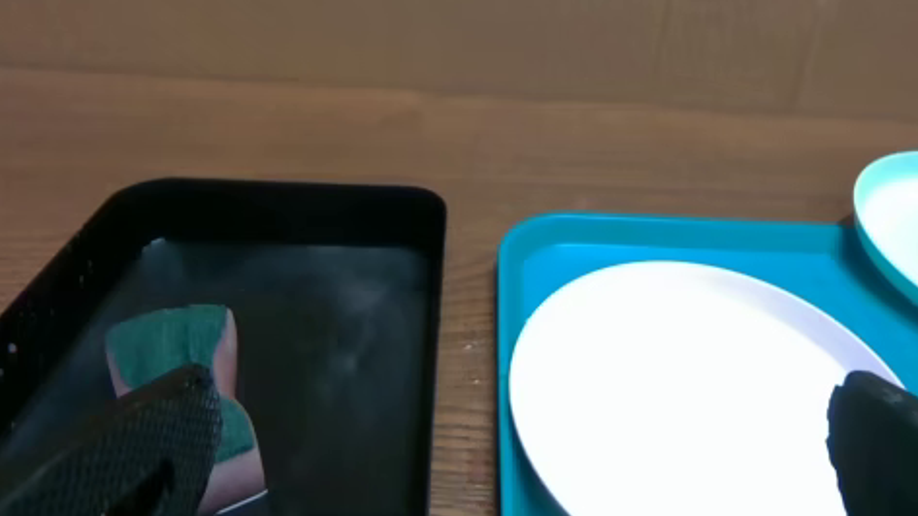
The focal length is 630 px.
- you're the gripper. is the white plate at (682,365) less than 12 centimeters from your fingertips? Return a boolean.
- False
